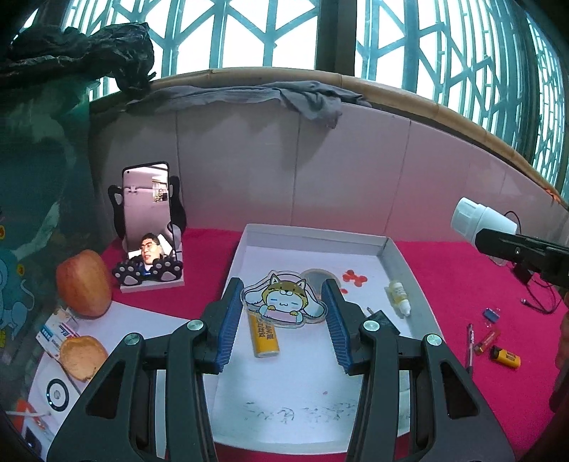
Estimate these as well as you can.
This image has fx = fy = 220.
(1) Next: the point at (222, 215) or the point at (356, 140), which is closer to the camera?
Solution: The point at (356, 140) is nearer.
(2) Is the distance from the camera to the point at (329, 227) smaller than the distance from the camera to the point at (275, 261)?
Solution: no
(3) Camera distance of the point at (415, 159)?
Solution: It's about 0.335 metres away.
(4) Let me know the depth of the point at (185, 159).
Solution: Approximately 0.324 metres.
